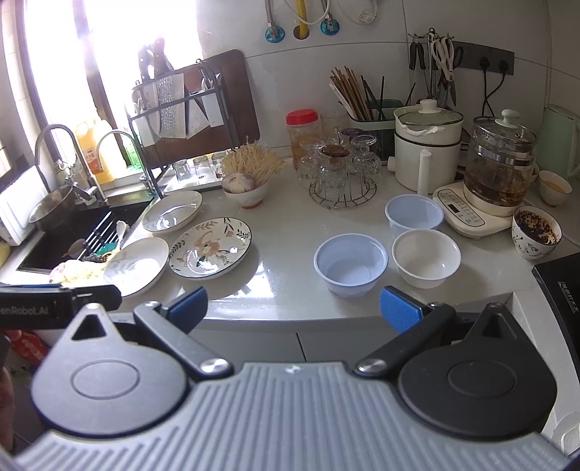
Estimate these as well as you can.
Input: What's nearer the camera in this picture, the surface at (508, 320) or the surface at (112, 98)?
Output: the surface at (508, 320)
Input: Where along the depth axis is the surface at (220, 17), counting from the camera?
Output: 60.2 cm
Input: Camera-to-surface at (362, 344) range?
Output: 44.7 cm
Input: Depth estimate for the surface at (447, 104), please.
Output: 62.4 cm
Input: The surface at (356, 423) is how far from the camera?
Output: 3.7 cm
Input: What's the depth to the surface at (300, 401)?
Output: 4.4 cm
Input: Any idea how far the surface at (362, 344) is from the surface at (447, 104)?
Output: 66.8 cm
